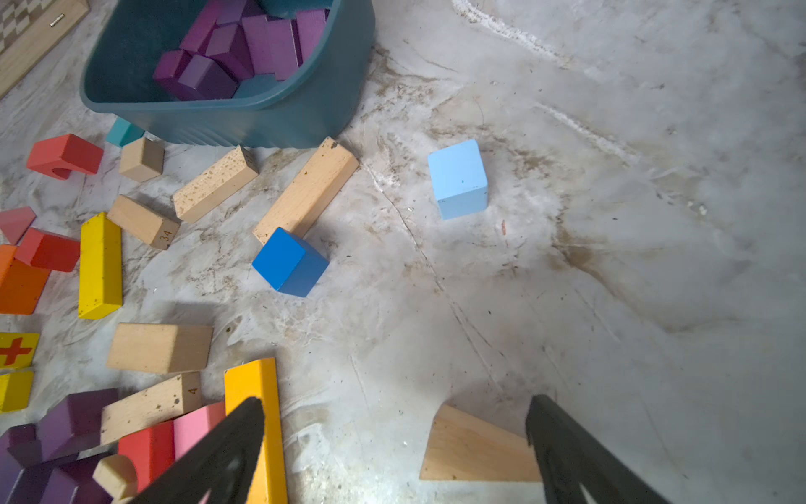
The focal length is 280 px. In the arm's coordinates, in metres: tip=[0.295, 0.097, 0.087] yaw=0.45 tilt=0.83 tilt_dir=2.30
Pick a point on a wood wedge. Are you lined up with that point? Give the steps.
Wood wedge: at (470, 450)
Going straight down, the gripper lands at: (435, 388)
Offset right in the image ≈ 0.020 m
Offset up in the image ≈ -0.020 m
Image right, in the arm's axes = (cos(yaw), sin(yaw)) = (cos(0.45), sin(0.45)) = (0.900, 0.435)
Image up, in the arm's axes = (-sin(yaw), cos(yaw)) = (-0.435, 0.900)
Move = offset right × image right + offset up × image up = 0.020 × (0.900, 0.435) + (-0.020) × (-0.435, 0.900) = (0.027, -0.009) m
Target = tip + move = (0.295, 0.097) + (0.027, -0.009) = (0.322, 0.088) m
Length of the move = √(0.027² + (-0.009)²) = 0.028 m
Lined up (within 0.02 m)? 0.028 ≥ 0.02, so no
